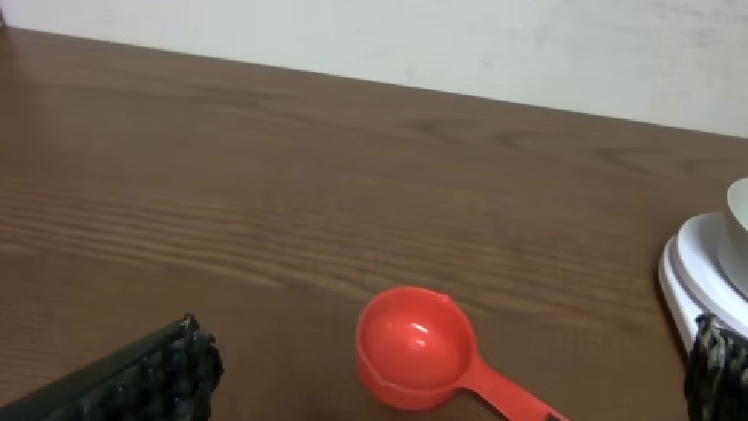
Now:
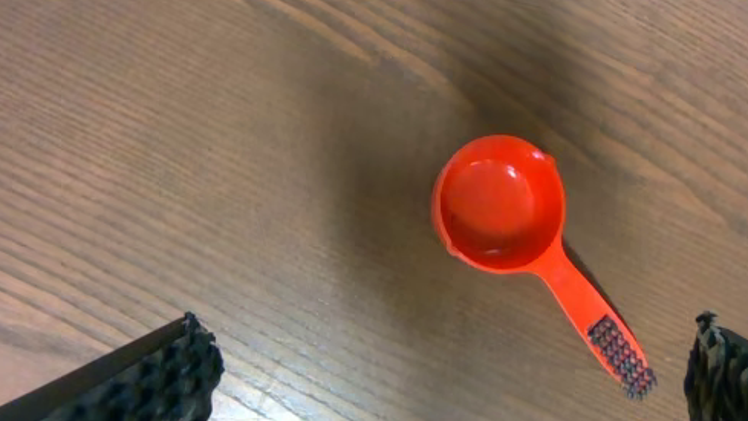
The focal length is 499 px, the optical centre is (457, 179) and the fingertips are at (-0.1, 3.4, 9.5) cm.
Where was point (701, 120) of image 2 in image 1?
[560, 267]
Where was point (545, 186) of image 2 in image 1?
[450, 318]
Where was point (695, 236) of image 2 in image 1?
[597, 344]
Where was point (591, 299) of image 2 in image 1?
[528, 401]
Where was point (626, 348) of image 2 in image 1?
out of view
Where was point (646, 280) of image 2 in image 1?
[574, 387]
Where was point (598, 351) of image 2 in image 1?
out of view
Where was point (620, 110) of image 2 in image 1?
[494, 274]
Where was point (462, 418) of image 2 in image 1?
out of view
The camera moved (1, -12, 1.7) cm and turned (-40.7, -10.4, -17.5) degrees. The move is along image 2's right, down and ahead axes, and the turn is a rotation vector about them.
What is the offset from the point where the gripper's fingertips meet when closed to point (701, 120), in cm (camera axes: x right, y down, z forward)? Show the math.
Same point in image 1: (560, 267)
Lens distortion: small
With the camera's turn undone = (560, 267) rotated by (40.7, 10.4, 17.5) degrees = (705, -65)
Parallax in y = -65 - 120 = -185 px
Pixels from centre = -65 - 179 = -244 px
Depth = (focal length × move down - pixels from centre × move ahead) / parallax = (499 × (-12) - (-244) × 1.7) / (-185) = (-5988 - (-414.8)) / (-185) = -5573.2 / (-185) = 30.1 cm
Right of the camera = (x - centre x) × depth / focal length = (701 - 457) × 30.1 / 499 = 14.7 cm
Down from the camera = (y - centre y) × depth / focal length = (120 - 179) × 30.1 / 499 = -3.6 cm
From the fingertips = (right, down, depth) - fingertips = (14.7, -3.6, 30.1) - (-0.1, 3.4, 9.5) = (14.8, -7.0, 20.6) cm
Would closing now pinch that exact spot? no
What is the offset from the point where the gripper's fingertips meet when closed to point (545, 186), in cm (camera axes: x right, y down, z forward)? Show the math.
Same point in image 1: (450, 318)
Lens distortion: small
With the camera's turn undone = (450, 318) rotated by (40.7, 10.4, 17.5) degrees = (561, -44)
Parallax in y = -44 - 186 = -230 px
Pixels from centre = -44 - 179 = -223 px
Depth = (focal length × move down - pixels from centre × move ahead) / parallax = (499 × (-12) - (-223) × 1.7) / (-230) = (-5988 - (-379.1)) / (-230) = -5608.9 / (-230) = 24.4 cm
Right of the camera = (x - centre x) × depth / focal length = (545 - 457) × 24.4 / 499 = 4.3 cm
Down from the camera = (y - centre y) × depth / focal length = (186 - 179) × 24.4 / 499 = 0.3 cm
From the fingertips = (right, down, depth) - fingertips = (4.3, 0.3, 24.4) - (-0.1, 3.4, 9.5) = (4.4, -3.1, 14.9) cm
Would closing now pinch that exact spot? no
